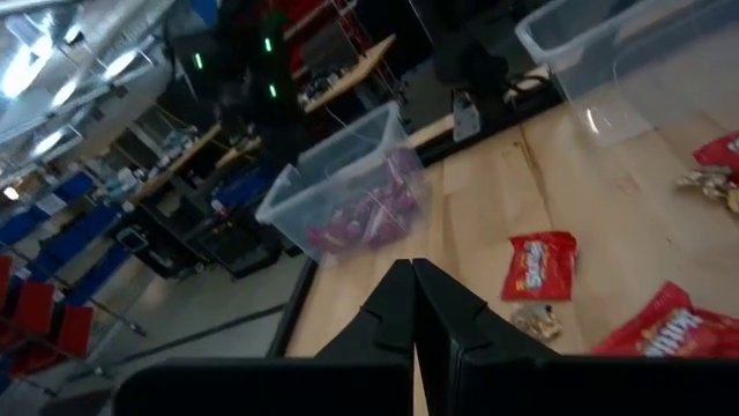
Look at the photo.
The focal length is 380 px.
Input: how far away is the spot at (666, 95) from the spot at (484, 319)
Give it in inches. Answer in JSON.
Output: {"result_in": 18.9}
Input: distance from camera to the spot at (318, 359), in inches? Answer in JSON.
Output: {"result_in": 1.4}
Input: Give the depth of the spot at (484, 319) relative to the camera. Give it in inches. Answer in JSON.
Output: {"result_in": 2.7}
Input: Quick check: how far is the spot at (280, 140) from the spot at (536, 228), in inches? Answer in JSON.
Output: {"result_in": 13.1}
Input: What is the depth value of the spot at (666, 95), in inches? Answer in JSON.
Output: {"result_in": 16.1}
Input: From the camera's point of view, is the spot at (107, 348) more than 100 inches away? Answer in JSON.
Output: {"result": true}
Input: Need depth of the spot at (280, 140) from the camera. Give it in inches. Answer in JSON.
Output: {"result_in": 19.0}
